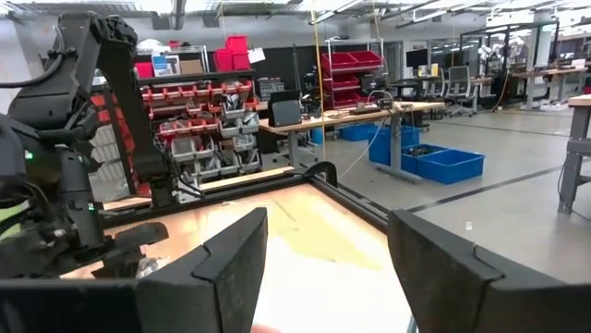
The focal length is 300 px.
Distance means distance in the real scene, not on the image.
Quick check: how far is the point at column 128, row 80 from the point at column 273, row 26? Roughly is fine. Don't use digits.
five hundred nine centimetres
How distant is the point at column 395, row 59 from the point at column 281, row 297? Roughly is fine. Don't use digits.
five hundred seventy-seven centimetres
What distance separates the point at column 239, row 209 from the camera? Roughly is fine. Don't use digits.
sixty-nine centimetres
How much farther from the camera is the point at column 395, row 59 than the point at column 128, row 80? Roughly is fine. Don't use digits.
four hundred eighty-eight centimetres
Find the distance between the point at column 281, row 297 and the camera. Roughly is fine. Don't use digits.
thirty-nine centimetres
